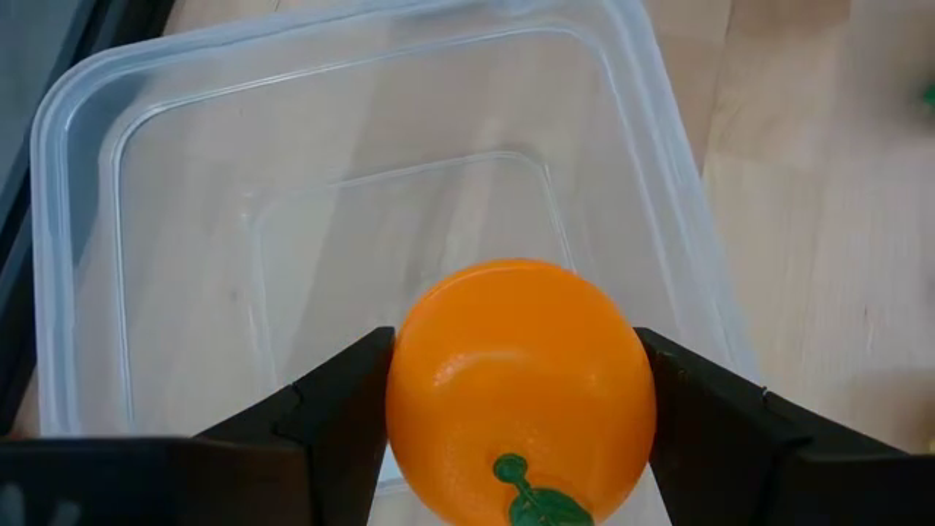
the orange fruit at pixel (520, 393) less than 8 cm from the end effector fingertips Yes
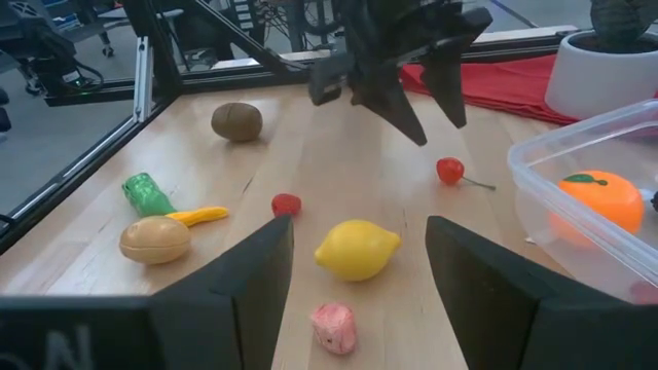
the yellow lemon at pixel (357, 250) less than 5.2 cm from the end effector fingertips No
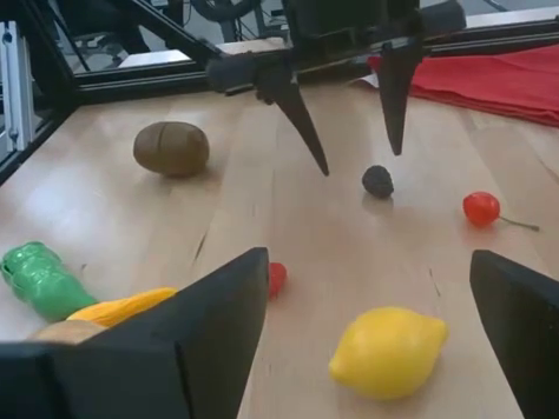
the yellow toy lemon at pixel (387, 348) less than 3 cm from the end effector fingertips No
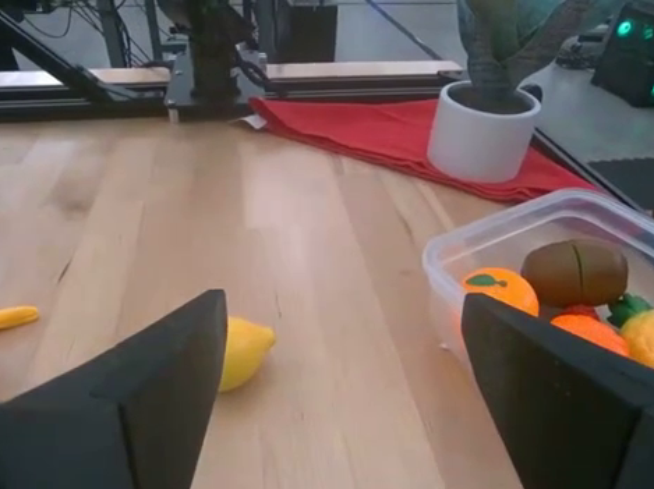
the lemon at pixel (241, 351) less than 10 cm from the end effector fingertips No
